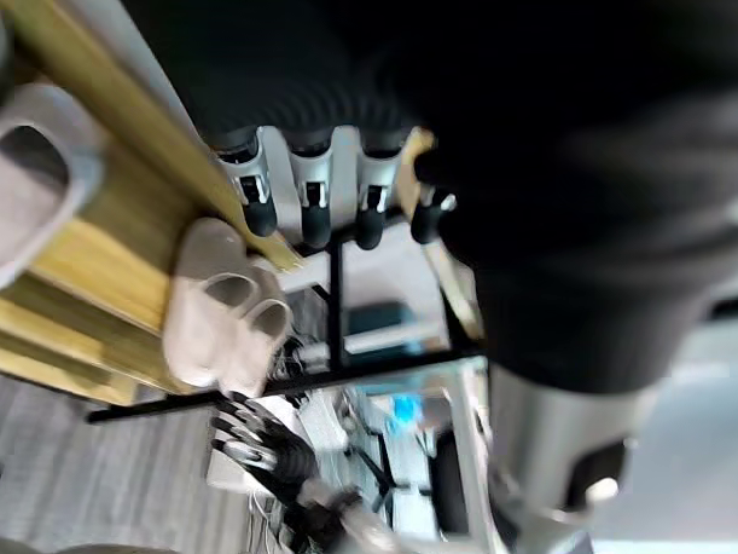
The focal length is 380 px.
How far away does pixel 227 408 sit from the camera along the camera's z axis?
1.484 ft

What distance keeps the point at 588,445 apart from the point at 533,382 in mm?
23

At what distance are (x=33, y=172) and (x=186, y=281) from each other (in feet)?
0.61

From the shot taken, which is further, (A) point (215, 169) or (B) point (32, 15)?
(A) point (215, 169)

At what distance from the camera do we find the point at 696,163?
0.05 metres

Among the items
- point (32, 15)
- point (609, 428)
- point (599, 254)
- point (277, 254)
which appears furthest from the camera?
point (277, 254)

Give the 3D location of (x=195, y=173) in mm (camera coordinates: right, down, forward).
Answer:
(-230, -135, 510)

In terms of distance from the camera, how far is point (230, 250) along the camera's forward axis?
1.802ft

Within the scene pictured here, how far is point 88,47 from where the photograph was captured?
1.259ft

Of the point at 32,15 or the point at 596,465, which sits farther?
the point at 32,15

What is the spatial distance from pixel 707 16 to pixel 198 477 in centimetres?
109.9

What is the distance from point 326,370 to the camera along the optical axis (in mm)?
544

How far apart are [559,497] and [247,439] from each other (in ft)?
1.32

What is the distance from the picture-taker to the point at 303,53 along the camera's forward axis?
0.212ft

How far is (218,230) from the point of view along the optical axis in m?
0.56

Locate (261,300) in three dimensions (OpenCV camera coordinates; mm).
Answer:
(-165, 37, 577)

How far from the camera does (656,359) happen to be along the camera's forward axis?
0.213ft

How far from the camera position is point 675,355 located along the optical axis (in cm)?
6.6

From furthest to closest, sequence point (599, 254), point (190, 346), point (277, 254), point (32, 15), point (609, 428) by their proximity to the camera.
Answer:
point (277, 254) > point (190, 346) > point (32, 15) > point (609, 428) > point (599, 254)

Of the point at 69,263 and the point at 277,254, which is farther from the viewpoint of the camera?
the point at 277,254

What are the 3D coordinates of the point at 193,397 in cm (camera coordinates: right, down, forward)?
(-31.5, 21.7, 66.7)

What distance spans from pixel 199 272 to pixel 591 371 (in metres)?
0.51

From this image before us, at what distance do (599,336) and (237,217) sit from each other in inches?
22.62
